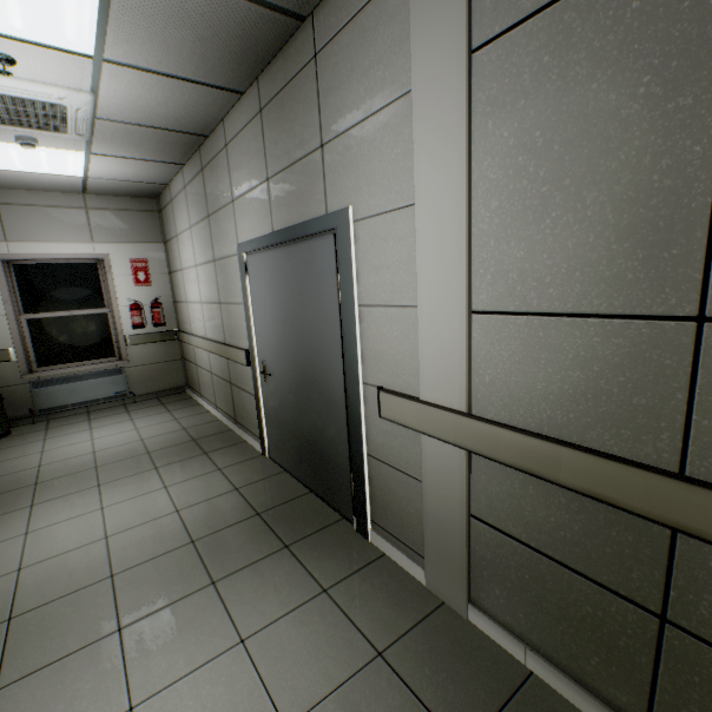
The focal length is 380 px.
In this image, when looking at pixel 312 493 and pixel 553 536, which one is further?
pixel 312 493

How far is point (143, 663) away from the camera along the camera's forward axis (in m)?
1.83

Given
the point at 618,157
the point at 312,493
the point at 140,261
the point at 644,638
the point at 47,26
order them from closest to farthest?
1. the point at 618,157
2. the point at 644,638
3. the point at 47,26
4. the point at 312,493
5. the point at 140,261

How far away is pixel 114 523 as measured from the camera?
2.97m

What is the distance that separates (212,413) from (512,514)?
4.78m

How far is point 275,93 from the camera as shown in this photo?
2.69m

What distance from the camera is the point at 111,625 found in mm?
2050

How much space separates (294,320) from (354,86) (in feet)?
5.15

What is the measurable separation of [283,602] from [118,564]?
4.11ft

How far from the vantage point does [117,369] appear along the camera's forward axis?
6121 mm

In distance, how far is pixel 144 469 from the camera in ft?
12.7

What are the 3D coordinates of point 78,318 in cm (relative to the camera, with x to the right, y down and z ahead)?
(-434, -58, 587)

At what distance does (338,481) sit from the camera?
283cm

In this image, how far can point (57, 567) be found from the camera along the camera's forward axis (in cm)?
252

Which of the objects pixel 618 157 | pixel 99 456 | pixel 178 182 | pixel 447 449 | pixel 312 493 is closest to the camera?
pixel 618 157

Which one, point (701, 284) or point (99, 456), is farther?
point (99, 456)

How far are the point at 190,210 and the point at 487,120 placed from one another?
435 cm

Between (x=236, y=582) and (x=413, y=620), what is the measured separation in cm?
109

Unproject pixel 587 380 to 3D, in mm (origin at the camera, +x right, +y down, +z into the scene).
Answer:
(813, 86, 1329)

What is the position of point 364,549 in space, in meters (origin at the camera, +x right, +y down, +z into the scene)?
(0.06, 1.31, 2.52)

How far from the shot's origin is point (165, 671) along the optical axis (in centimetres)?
178

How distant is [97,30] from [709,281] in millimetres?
3241

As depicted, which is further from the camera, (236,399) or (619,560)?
(236,399)
